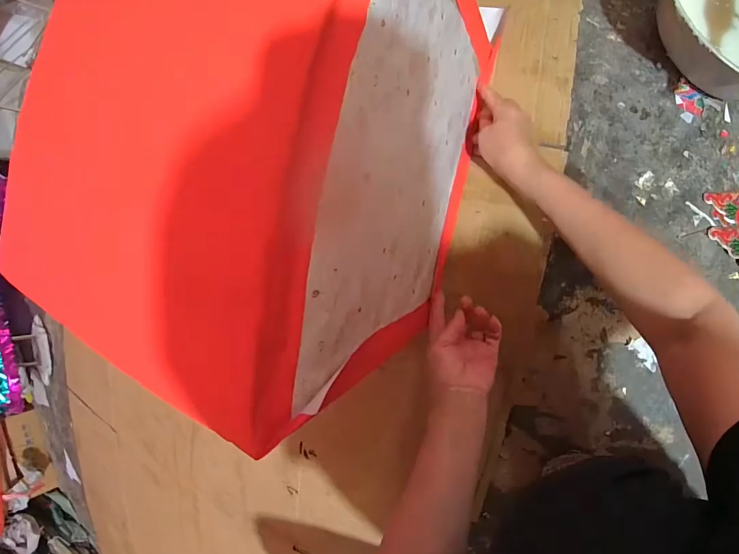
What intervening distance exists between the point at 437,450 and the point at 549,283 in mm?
233

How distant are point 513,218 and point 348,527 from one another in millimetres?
532

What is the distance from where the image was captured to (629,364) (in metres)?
0.424

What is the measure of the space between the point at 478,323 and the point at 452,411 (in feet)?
0.355

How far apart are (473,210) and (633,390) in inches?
11.73

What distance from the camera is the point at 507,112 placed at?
39.8 cm

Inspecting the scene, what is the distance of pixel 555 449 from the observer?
0.459 metres

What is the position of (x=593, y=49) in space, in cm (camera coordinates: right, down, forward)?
(26.9, -29.1, 41.6)

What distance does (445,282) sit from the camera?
0.507m

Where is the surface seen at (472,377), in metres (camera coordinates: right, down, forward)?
(0.102, 0.101, 0.404)

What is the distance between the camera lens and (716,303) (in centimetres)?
23.0

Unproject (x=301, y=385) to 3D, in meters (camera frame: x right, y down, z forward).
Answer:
(-0.039, 0.059, 0.225)

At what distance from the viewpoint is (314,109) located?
177 mm

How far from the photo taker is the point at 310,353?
0.741 feet

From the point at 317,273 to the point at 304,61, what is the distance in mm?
105

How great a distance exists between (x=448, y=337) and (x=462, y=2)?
33.4 cm

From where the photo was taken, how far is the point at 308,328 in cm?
22.0

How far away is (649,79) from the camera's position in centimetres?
39.1
